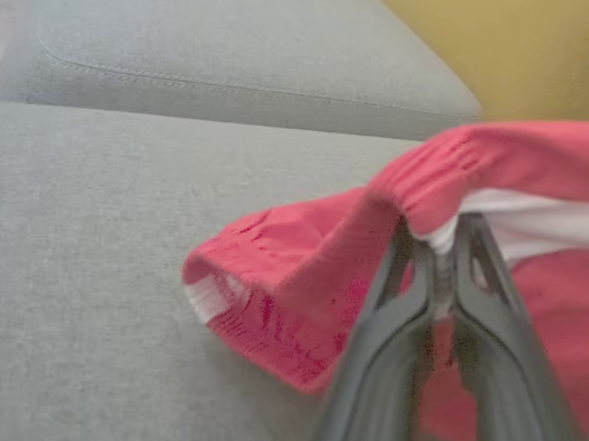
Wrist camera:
1. Can you tell me which is farther away, the point at (82,360) or the waistband located at (440,237)?
[1] the waistband located at (440,237)
[2] the point at (82,360)
2
2. The point at (94,12) and the point at (74,290): which of them is farther from the lens?
[1] the point at (74,290)
[2] the point at (94,12)
2
3. Where along the depth axis is the point at (529,195), counting from the camera?
[1] 4 in
[2] 7 in
[3] 2 in
[4] 1 in
1
